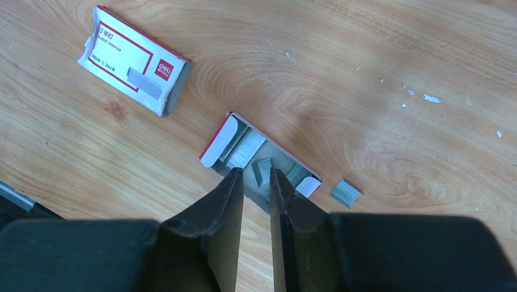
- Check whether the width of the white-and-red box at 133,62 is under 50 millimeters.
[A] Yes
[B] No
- [A]
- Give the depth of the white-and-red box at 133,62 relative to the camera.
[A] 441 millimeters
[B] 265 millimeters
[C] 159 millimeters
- [C]
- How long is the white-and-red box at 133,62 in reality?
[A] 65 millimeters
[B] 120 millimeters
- [A]
